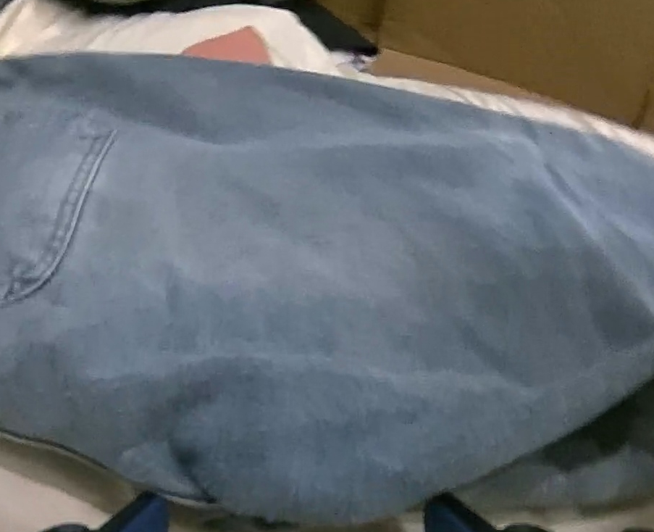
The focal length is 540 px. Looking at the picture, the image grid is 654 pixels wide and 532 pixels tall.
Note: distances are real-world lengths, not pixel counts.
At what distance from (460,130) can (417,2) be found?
27.2 centimetres

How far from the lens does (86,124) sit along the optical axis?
270 mm

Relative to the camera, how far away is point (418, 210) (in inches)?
10.11

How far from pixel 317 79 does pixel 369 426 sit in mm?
230

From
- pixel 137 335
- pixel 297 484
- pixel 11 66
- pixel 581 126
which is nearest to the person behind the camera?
pixel 297 484

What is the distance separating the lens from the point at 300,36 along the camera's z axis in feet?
1.208

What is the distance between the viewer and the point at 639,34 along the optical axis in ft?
1.413

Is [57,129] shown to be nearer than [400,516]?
No

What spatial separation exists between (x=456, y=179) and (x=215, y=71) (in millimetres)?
151

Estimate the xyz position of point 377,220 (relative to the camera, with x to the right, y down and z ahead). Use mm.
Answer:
(23, -21, 248)

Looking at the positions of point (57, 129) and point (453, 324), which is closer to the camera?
point (453, 324)

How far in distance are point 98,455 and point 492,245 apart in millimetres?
190

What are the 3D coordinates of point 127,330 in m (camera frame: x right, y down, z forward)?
(-0.071, 0.022, 0.183)

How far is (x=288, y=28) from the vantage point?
1.206ft

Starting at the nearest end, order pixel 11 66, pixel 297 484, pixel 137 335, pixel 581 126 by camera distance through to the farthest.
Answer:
pixel 297 484 → pixel 137 335 → pixel 11 66 → pixel 581 126

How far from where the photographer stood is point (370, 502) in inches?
5.54

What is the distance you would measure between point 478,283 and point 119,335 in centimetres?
14.7

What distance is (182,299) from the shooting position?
0.201 m

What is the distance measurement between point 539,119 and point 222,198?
0.849 feet

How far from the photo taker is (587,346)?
0.208 metres

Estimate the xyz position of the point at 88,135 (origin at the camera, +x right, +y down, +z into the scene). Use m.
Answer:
(-0.124, -0.073, 0.263)

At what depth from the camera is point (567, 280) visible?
232 millimetres
